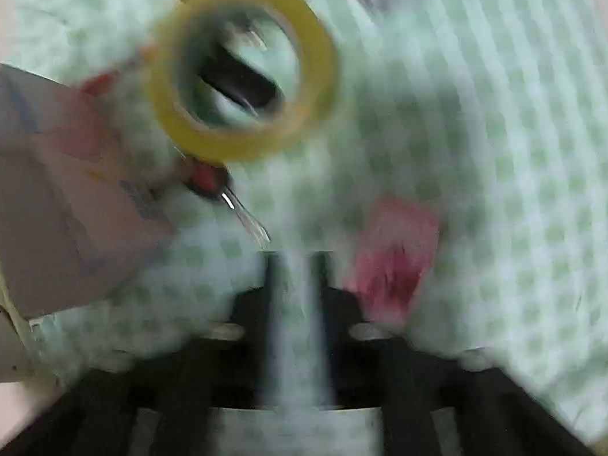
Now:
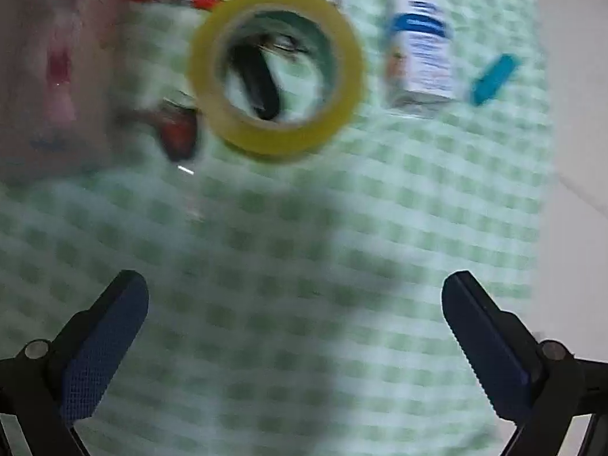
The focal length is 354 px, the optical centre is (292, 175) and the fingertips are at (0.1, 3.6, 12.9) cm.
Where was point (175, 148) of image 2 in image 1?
[211, 189]
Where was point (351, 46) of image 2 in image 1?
out of view
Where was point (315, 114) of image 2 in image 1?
[305, 77]
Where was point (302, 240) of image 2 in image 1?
[367, 200]
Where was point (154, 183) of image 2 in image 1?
[212, 228]
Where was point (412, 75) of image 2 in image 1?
out of view
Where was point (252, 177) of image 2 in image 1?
[290, 170]
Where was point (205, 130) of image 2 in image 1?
[223, 157]
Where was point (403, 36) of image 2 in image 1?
out of view
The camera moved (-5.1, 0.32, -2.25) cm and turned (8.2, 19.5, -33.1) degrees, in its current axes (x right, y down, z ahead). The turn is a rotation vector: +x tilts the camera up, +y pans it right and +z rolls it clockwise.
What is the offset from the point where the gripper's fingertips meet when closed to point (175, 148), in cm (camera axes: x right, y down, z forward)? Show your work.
Same point in image 1: (211, 189)
Lens distortion: small
Corrected for the turn = (211, 189) rotated by (-8.2, -19.5, 33.1) degrees = (65, 152)
Shift in x = 65 - 175 = -110 px
Pixels from centre = 65 - 292 = -227 px
Depth = (focal length * move right - pixels from centre * move ahead) / shift = (354 * (-5.1) - (-227) * (-2.25)) / (-110) = (-1805.4 - 510.75) / (-110) = -2316.15 / (-110) = 21.1 cm
Right of the camera ≈ -7.3 cm
Down from the camera ≈ -1.7 cm
Offset = (right, down, depth) - fingertips = (-7.3, -1.7, 21.1) - (0.1, 3.6, 12.9) = (-7.4, -5.3, 8.2) cm
Between the fingers? no
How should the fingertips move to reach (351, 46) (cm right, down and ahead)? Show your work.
Same point in image 1: out of view, so can't triangulate
Depth by eye ≈ 22.6 cm
Right of the camera ≈ 4.0 cm
Down from the camera ≈ -8.8 cm
Offset = (right, down, depth) - fingertips = (4.0, -8.8, 22.6) - (0.1, 3.6, 12.9) = (3.9, -12.4, 9.7) cm
Between the fingers? no
